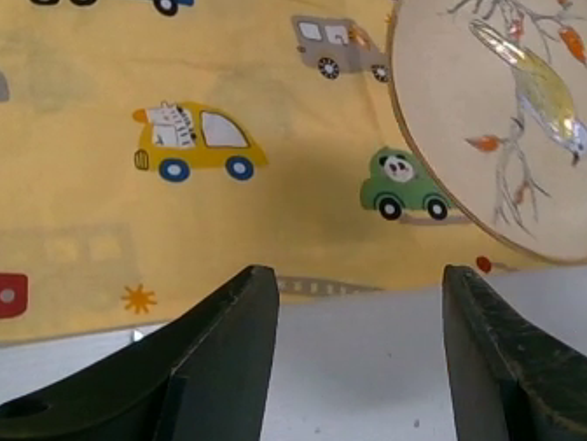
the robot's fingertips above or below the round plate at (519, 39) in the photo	Below
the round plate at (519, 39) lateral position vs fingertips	Right: 9 centimeters
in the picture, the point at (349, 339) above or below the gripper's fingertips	Below
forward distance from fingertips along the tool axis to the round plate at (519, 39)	25 centimeters
